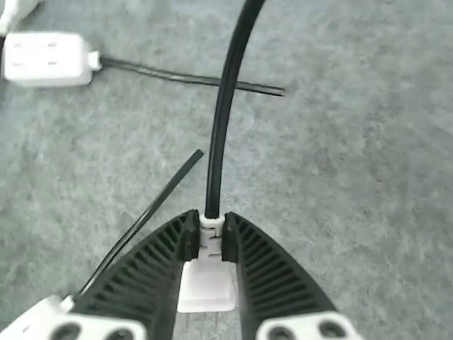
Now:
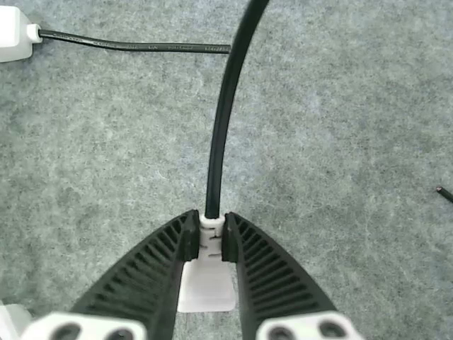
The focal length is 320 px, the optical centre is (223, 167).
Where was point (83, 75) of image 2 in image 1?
[139, 103]
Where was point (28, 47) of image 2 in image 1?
[89, 73]
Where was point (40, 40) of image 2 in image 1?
[100, 67]
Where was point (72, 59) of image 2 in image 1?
[129, 87]
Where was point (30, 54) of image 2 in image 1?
[90, 80]
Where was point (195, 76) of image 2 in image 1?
[245, 110]
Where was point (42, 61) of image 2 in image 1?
[101, 87]
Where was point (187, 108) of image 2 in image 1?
[236, 142]
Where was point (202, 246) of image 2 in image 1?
moved
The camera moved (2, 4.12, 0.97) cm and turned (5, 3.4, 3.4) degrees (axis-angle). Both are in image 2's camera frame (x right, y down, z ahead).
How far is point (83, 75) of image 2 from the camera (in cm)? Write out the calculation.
Match in image 1: (139, 103)
Lens distortion: small
Without the rotation = (139, 103) rotated by (-5, -3.4, -3.4) degrees = (117, 136)
Parallax in y = 136 - 75 = 61 px
Pixels from centre = 136 - 167 = -31 px
Depth = (focal length * move down - pixels from centre * move ahead) / parallax = (320 * 4.12 - (-31) * 0.97) / 61 = (1318.4 - (-30.07)) / 61 = 1348.47 / 61 = 22.1 cm
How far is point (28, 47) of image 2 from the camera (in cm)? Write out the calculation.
Match in image 1: (89, 73)
Lens distortion: small
Without the rotation = (89, 73) rotated by (-5, -3.4, -3.4) degrees = (65, 109)
Parallax in y = 109 - 47 = 62 px
Pixels from centre = 109 - 167 = -58 px
Depth = (focal length * move down - pixels from centre * move ahead) / parallax = (320 * 4.12 - (-58) * 0.97) / 62 = (1318.4 - (-56.26)) / 62 = 1374.66 / 62 = 22.2 cm
